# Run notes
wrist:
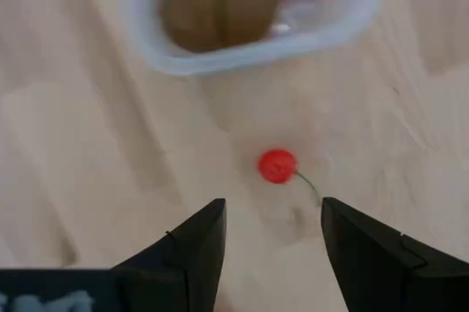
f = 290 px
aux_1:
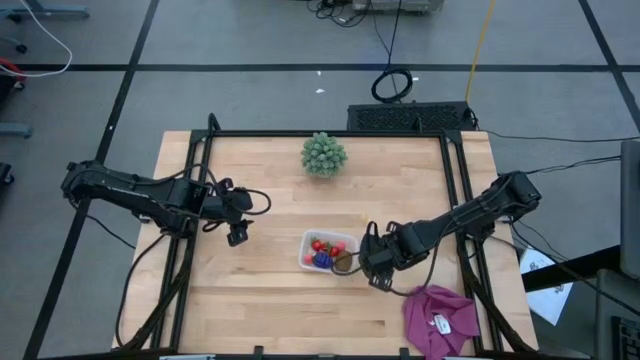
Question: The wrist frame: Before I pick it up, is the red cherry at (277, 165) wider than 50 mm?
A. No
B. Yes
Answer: A. No

